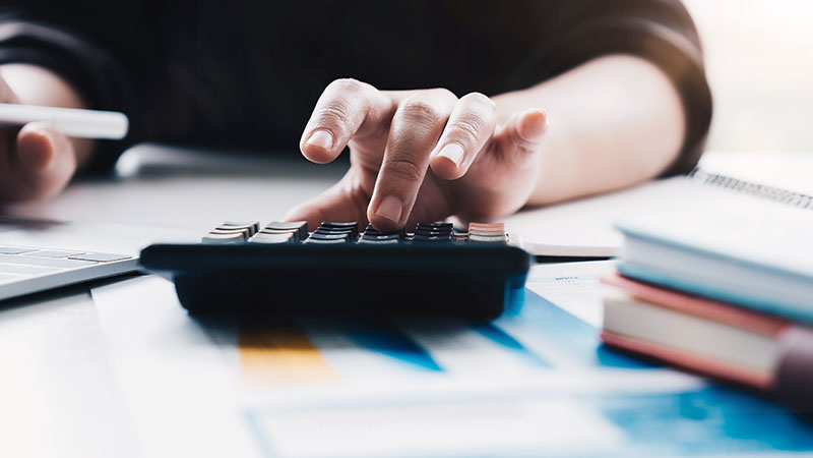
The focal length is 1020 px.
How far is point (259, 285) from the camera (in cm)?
38.8
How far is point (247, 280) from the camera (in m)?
0.387
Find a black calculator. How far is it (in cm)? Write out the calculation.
Pixel: (348, 271)
Edge pixels: (140, 262), (527, 271)
Span in the image = sqrt((527 - 140)**2 + (271 - 262)**2) = 387 px
Physical span ~ 14.6 cm
Distance = focal length * physical span / span in the image = 1020 * 14.6 / 387 = 38.5 cm
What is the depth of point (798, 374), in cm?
31.4
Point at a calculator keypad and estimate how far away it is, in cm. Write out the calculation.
Pixel: (354, 236)
Edge pixels: (204, 236), (506, 236)
Span in the image = 506 - 204 = 302 px
Physical span ~ 12.6 cm
Distance = focal length * physical span / span in the image = 1020 * 12.6 / 302 = 42.6 cm
